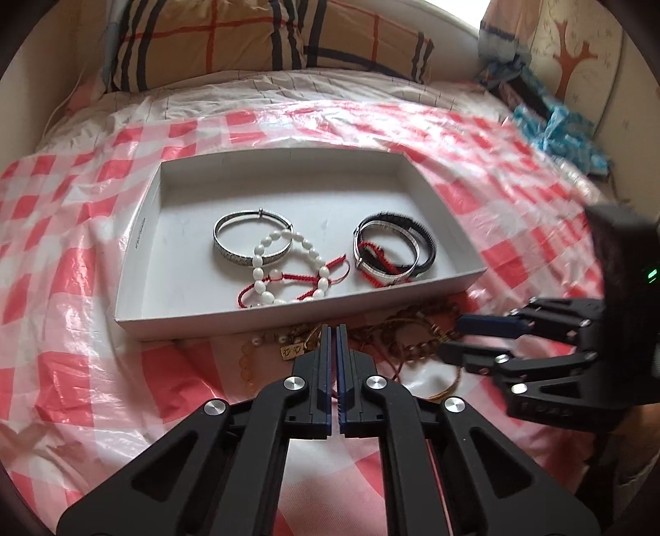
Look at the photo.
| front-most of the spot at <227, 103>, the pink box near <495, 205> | not in view |
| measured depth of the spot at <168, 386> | 126 mm |
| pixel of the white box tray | <138, 243> |
